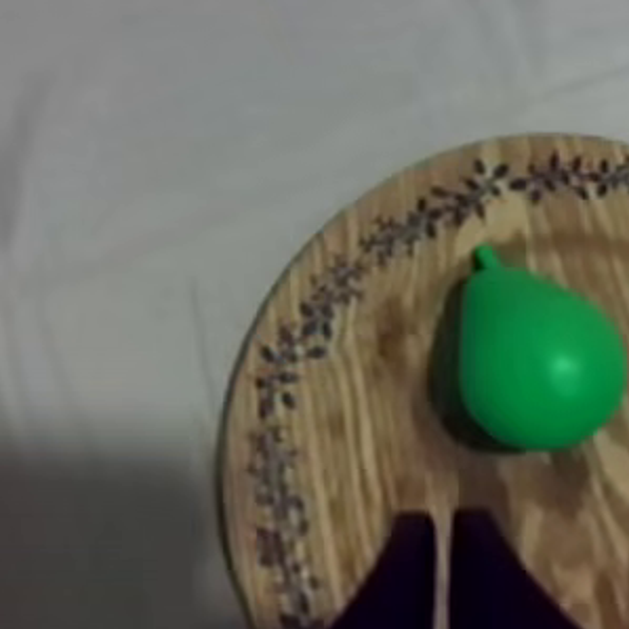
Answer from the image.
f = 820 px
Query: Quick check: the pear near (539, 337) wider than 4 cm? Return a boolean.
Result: true
